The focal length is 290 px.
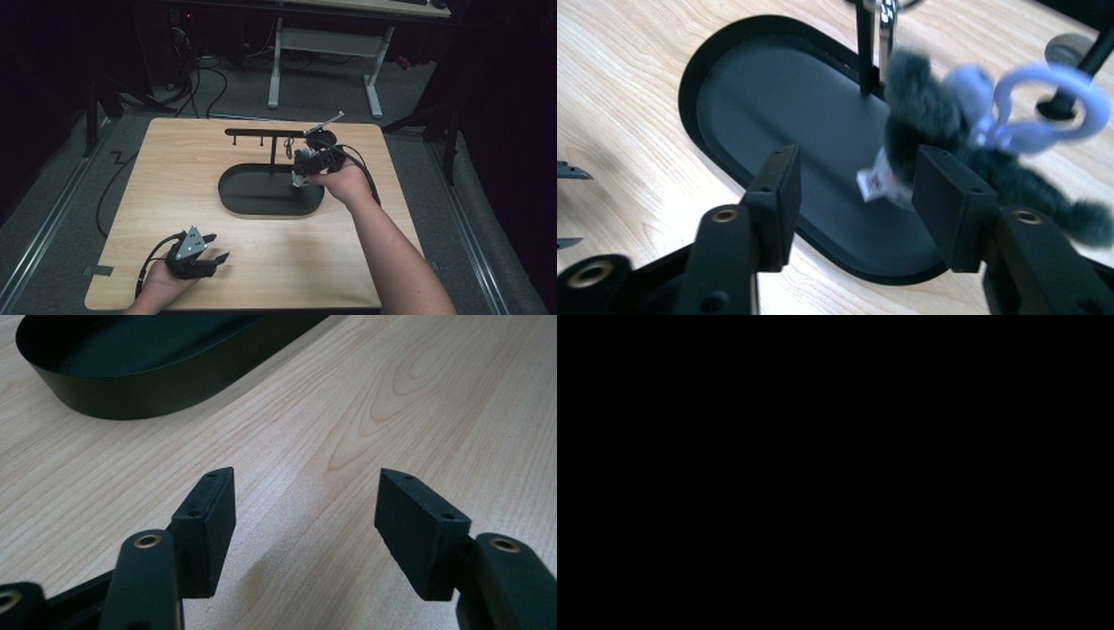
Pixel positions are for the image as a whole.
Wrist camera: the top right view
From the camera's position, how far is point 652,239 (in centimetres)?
26.4

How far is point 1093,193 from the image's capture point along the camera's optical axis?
0.236 meters

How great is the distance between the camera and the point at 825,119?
274 mm

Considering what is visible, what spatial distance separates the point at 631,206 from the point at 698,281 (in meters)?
0.283

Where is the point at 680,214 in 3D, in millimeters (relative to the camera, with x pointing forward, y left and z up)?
(268, 144, -53)

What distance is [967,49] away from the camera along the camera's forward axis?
28.2 cm

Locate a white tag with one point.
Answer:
(875,181)

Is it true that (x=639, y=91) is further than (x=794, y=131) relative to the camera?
Yes

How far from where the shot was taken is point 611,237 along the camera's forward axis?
0.269 meters

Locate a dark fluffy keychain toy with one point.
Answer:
(924, 111)

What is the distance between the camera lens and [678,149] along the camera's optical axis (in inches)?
11.25

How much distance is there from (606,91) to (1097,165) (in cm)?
48.9

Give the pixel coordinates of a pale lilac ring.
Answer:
(1042, 104)

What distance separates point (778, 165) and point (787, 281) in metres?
0.183

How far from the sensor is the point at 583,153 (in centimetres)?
29.6

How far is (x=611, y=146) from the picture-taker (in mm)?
294

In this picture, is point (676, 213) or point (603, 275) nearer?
point (603, 275)

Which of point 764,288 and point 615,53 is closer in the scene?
point 764,288

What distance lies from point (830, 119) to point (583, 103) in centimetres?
27.6

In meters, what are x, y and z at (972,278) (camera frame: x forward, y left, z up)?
(0.229, -0.112, -0.097)
